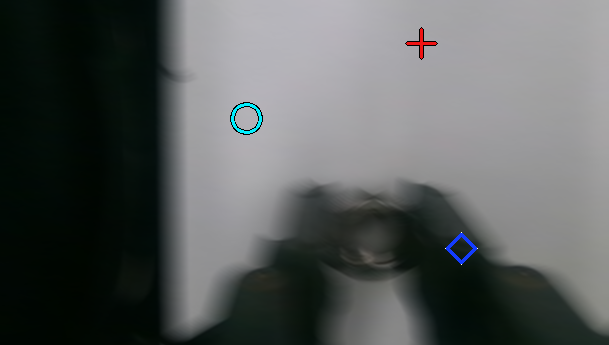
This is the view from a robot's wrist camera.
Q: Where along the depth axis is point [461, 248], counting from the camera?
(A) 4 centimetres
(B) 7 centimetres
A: B
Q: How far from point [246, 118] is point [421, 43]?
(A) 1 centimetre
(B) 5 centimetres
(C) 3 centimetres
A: B
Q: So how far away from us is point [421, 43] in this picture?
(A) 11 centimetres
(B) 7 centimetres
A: A
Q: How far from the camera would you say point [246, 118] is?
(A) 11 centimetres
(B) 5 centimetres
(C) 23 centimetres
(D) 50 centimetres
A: A
